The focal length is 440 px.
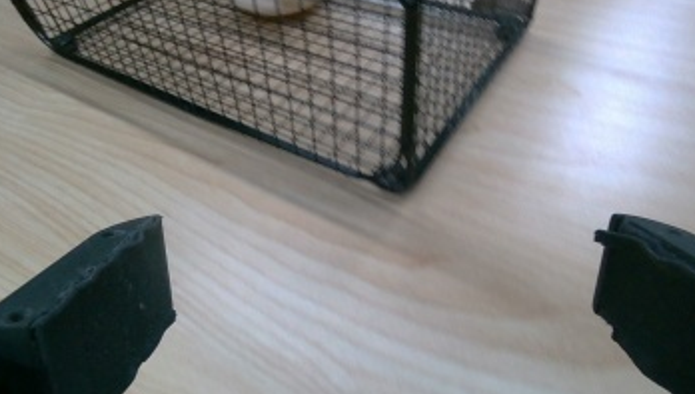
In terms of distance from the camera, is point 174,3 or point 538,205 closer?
point 538,205

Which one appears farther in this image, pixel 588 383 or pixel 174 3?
pixel 174 3

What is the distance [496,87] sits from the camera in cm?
28.8

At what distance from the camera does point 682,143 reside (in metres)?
0.244

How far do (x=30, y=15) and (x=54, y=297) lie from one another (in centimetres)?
36.4

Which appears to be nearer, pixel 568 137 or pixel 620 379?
pixel 620 379

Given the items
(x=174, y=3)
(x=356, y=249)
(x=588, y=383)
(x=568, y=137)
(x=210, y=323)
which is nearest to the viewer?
(x=588, y=383)

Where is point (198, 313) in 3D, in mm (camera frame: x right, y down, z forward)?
(-65, 50, 188)

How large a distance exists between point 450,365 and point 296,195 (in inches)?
4.48

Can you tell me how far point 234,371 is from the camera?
0.170 meters

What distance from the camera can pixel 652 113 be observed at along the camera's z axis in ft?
0.862

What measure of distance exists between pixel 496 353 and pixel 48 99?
32.8 centimetres

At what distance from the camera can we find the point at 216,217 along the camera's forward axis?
0.734 feet

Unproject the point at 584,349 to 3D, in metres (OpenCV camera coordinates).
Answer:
(0.093, 0.060, 0.169)

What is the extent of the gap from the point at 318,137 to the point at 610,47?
226 millimetres

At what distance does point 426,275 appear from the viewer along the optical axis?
0.195 m

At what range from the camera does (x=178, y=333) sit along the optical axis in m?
0.182

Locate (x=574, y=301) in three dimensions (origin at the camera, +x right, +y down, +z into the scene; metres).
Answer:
(0.096, 0.044, 0.183)

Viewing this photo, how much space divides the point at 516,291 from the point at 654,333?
0.118 meters

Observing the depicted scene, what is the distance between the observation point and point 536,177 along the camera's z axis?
9.15 inches

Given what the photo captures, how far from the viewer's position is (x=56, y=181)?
0.813 feet

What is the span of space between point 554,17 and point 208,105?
277 millimetres

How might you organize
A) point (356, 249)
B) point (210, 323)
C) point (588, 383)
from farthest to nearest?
point (356, 249), point (210, 323), point (588, 383)
